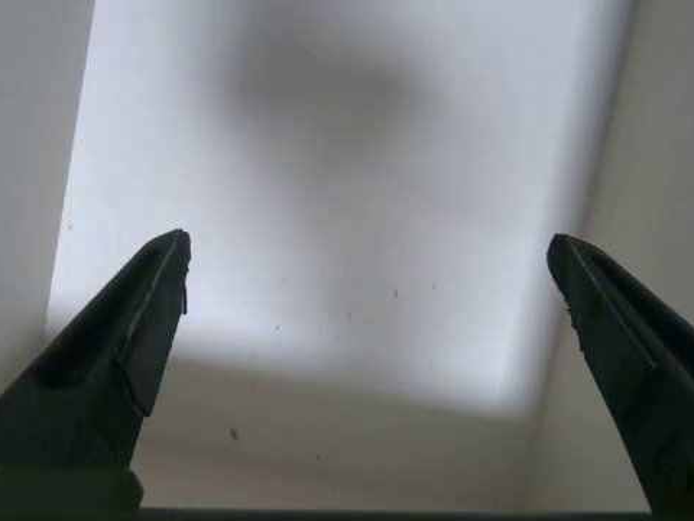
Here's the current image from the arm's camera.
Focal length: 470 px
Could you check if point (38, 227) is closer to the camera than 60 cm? yep
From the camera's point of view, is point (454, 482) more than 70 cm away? nope
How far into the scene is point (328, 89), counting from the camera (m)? 0.294 m
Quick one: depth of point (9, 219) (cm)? 24.6 cm
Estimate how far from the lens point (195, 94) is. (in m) 0.290 m
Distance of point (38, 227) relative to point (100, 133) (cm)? 6.7 cm
